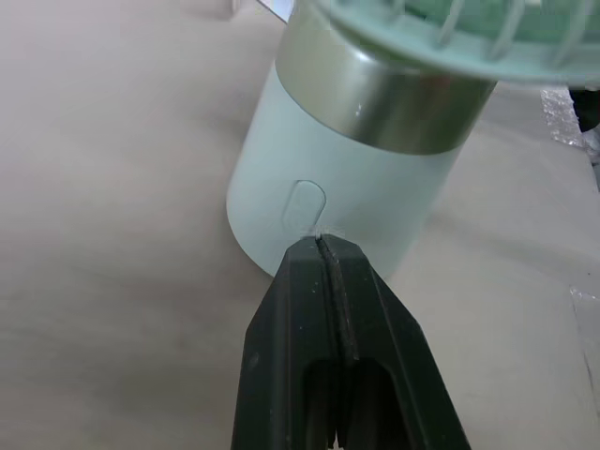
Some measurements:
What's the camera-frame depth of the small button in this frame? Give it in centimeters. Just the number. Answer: 11.1
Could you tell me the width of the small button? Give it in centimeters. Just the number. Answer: 1.1
